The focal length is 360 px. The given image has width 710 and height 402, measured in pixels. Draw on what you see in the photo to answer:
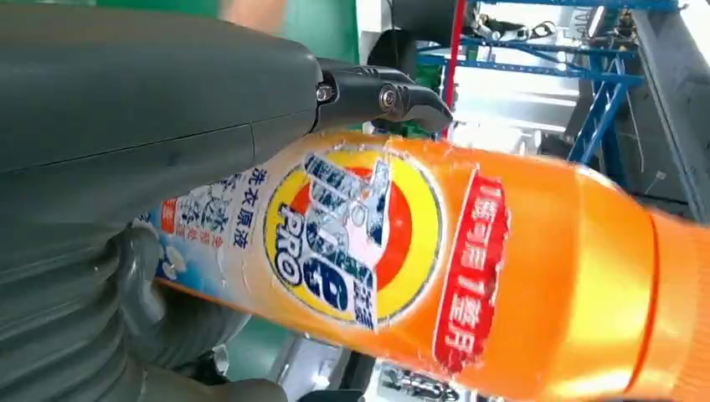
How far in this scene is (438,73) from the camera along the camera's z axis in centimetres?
265.2

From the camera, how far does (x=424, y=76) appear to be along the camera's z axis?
2.627 metres
